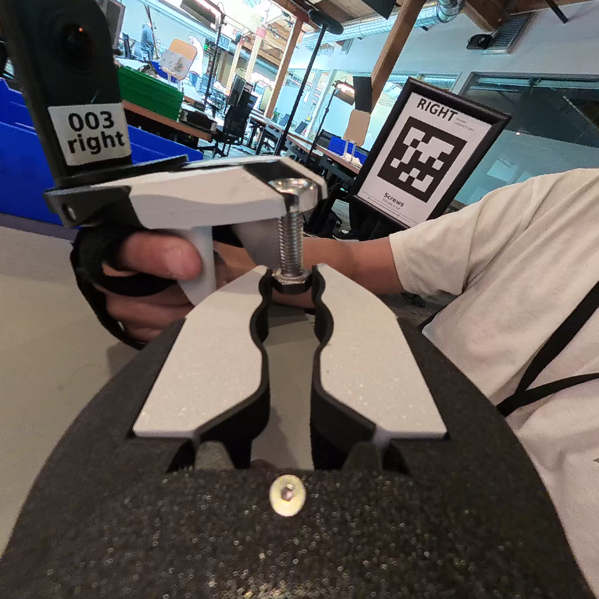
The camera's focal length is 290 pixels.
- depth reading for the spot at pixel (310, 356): 13.7 in
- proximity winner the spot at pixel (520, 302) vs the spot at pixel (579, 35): the spot at pixel (520, 302)
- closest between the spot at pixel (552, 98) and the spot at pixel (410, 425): the spot at pixel (410, 425)
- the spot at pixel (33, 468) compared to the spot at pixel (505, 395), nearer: the spot at pixel (33, 468)
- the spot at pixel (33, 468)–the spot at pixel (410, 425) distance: 8.3 in
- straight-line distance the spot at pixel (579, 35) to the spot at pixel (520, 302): 178.2 in
